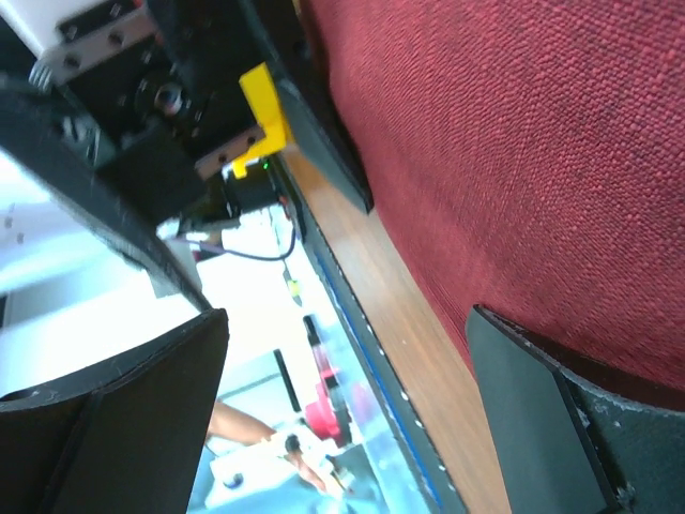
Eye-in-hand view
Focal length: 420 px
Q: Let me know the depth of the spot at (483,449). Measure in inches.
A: Depth: 8.1in.
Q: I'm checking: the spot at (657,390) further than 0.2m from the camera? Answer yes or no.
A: no
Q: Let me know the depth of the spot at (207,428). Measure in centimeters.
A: The spot at (207,428) sits about 12.7cm away.
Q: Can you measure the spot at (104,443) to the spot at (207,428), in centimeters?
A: My estimate is 5.5cm.
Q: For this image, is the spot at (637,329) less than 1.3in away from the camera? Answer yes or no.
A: no
